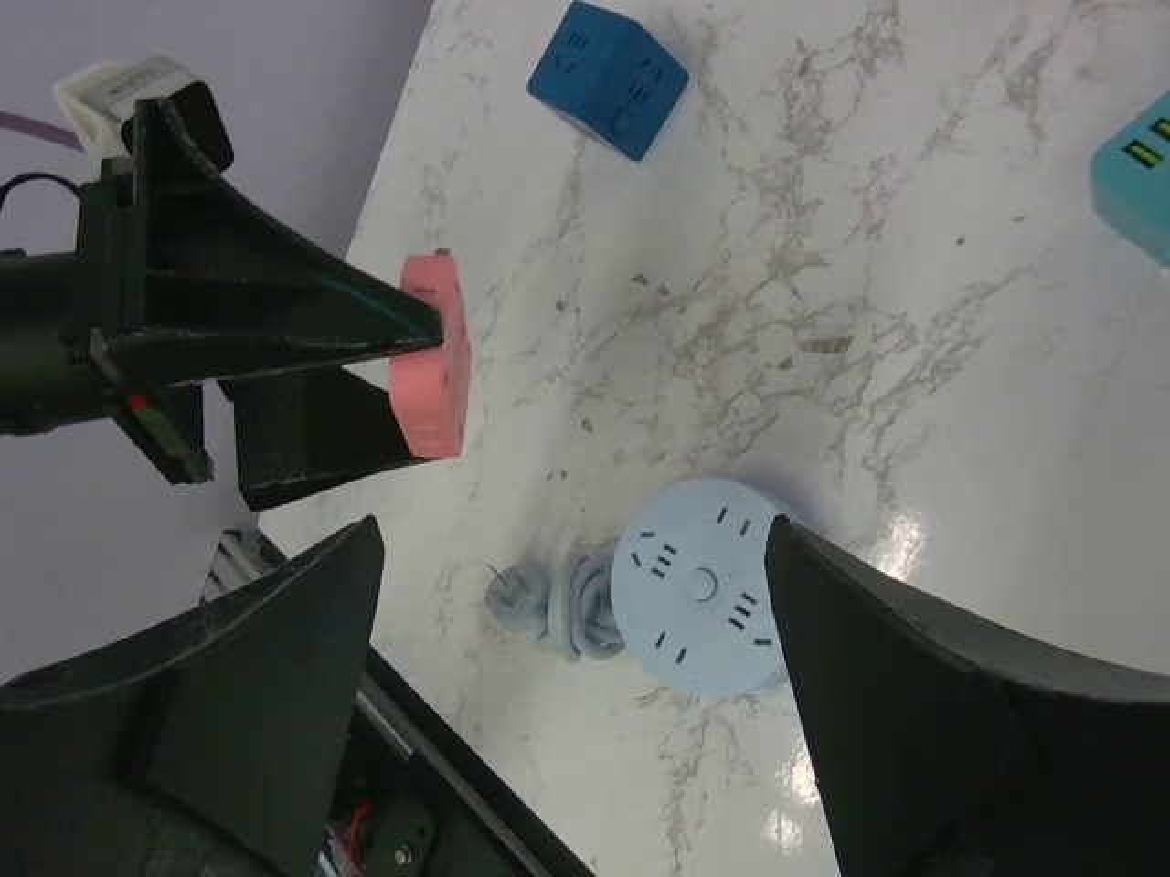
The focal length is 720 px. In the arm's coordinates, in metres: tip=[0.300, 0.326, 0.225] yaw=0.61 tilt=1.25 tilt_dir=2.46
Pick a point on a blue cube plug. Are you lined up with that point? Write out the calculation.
Blue cube plug: at (604, 73)
Going straight down, the gripper lands at: (892, 592)
Offset right in the image ≈ -0.097 m
Offset up in the image ≈ 0.281 m
Image right, in the arm's axes = (cos(yaw), sin(yaw)) = (cos(0.61), sin(0.61)) = (0.820, 0.573)
Image up, in the arm's axes = (-sin(yaw), cos(yaw)) = (-0.573, 0.820)
Move = offset right · image right + offset up · image up = -0.097 · (0.820, 0.573) + 0.281 · (-0.573, 0.820) = (-0.241, 0.175) m
Goal = tip + move = (0.300, 0.326) + (-0.241, 0.175) = (0.059, 0.501) m
Length of the move = √((-0.241)² + 0.175²) = 0.298 m
Lined up (within 0.02 m)? 0.298 ≥ 0.02, so no
